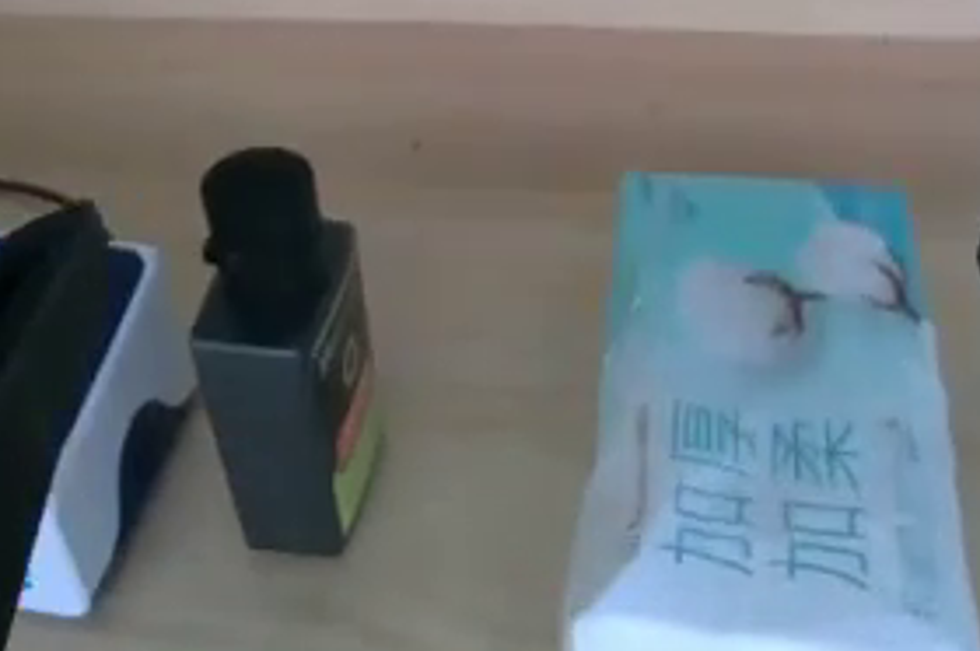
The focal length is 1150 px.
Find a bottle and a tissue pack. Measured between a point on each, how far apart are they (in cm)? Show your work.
Bottle: at (285, 411), depth ≈ 33.8 cm
Tissue pack: at (785, 495), depth ≈ 33.2 cm
Offset in the image plane ≈ 14.7 cm
Depth offset = 33.8 - 33.2 = 0.6 cm
Total distance = √(offset in the image plane² + depth offset²) = √(14.7² + 0.6²) = 14.7 cm
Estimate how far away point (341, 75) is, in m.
0.622
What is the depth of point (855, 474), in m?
0.337
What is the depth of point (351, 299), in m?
0.352
